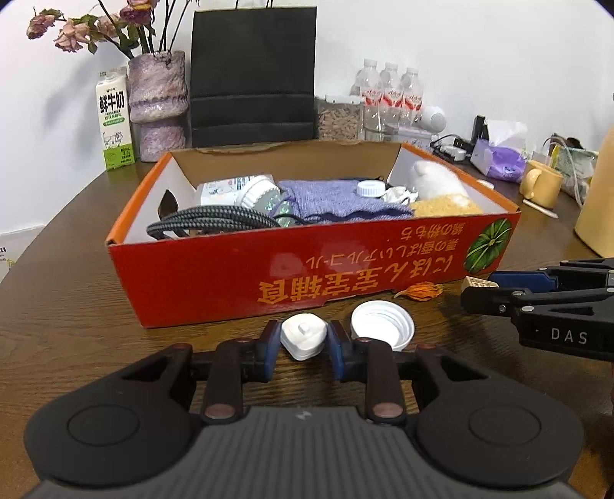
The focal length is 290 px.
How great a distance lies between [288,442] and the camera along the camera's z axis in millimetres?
49

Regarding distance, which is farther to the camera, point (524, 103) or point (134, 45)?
point (524, 103)

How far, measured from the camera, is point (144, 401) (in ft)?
0.184

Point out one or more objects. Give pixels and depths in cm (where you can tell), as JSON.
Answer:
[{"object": "cable", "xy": [215, 219]}, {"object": "brown table", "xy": [77, 299], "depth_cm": 19.4}, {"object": "vase", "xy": [157, 108], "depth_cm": 46.1}, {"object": "orange dried husk", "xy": [420, 290], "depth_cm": 20.8}, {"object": "yellow mug", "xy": [541, 182], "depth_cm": 42.3}, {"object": "red cardboard box", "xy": [215, 284], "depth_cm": 16.5}]

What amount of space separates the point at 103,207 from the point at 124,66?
36.6 centimetres

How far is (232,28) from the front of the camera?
1.374ft

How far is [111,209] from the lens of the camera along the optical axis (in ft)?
1.124

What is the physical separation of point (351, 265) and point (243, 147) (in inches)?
9.24

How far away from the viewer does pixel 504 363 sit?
15.8 cm

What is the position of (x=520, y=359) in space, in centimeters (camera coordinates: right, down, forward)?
(16.1, 7.7, 15.9)

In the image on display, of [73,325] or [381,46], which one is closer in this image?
[73,325]

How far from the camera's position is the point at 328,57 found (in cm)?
56.9

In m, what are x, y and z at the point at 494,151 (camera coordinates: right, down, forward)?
(0.440, -0.244, 0.527)

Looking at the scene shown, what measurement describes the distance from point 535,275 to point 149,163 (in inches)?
25.93

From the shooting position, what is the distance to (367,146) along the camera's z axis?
0.374 meters

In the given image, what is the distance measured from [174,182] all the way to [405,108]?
1.967 feet

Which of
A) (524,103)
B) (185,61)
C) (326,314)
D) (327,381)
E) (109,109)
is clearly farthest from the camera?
(524,103)

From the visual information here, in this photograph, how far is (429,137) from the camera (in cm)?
59.6
